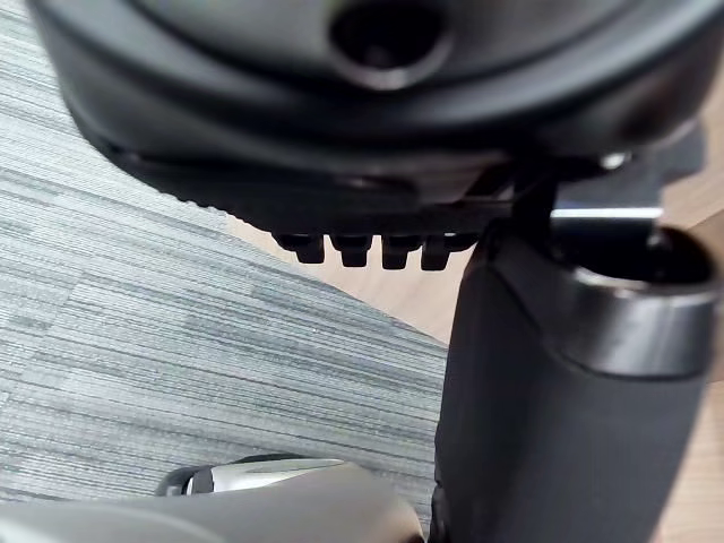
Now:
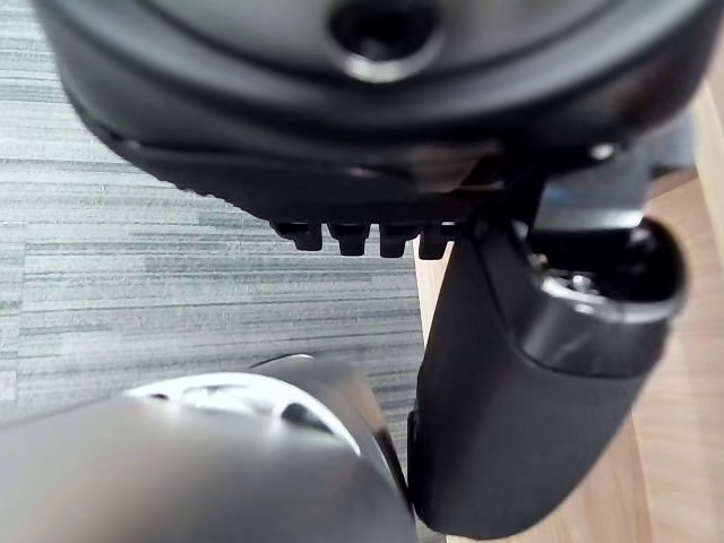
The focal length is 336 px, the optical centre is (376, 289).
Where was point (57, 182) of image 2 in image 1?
[138, 227]
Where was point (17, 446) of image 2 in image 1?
out of view
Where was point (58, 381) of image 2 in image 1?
[45, 418]
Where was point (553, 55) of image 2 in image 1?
moved
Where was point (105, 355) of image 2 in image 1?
[105, 404]
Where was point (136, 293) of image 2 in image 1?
[164, 346]
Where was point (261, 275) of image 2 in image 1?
[291, 358]
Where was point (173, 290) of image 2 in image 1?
[201, 352]
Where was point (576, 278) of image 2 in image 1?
moved
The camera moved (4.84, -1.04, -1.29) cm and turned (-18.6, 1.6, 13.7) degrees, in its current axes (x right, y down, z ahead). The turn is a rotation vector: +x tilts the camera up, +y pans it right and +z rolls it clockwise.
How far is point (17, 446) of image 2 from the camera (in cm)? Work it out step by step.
In image 1: out of view, so can't triangulate
Estimated depth: about 6.4 cm
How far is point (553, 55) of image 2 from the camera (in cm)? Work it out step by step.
In image 1: it moved, so can't triangulate
Estimated depth: about 3.6 cm
